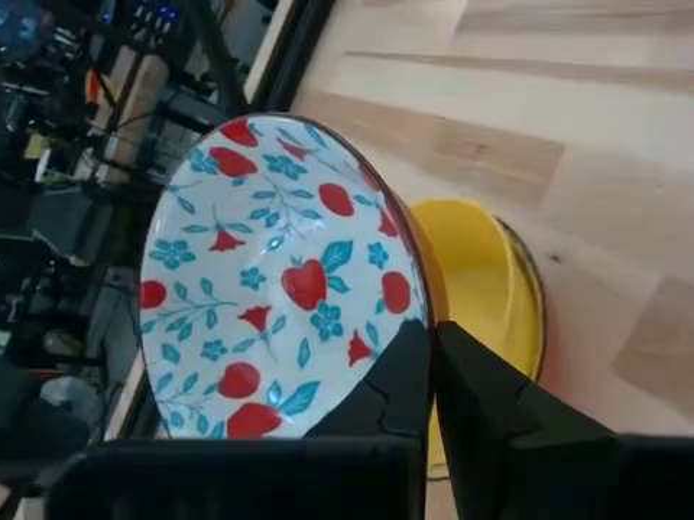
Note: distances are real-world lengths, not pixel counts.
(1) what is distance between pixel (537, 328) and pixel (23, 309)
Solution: 487.1 cm.
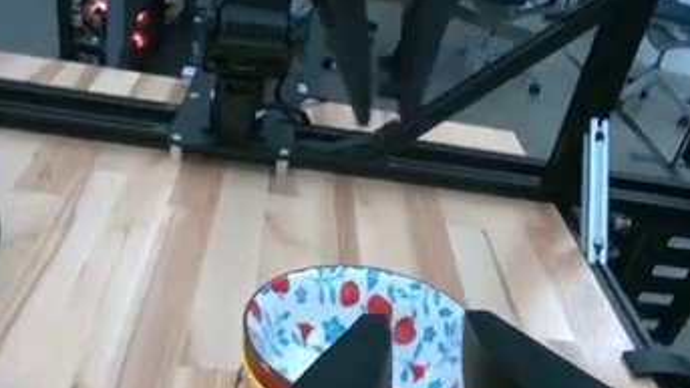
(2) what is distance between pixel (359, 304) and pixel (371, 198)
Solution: 31.1 cm.
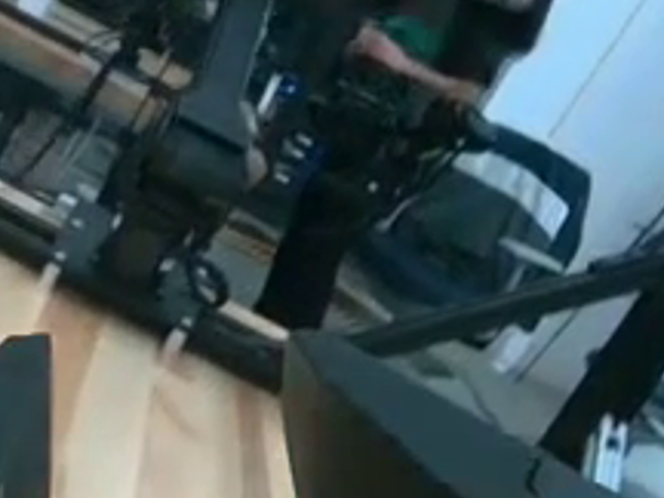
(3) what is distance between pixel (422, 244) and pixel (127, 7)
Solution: 184.7 cm.
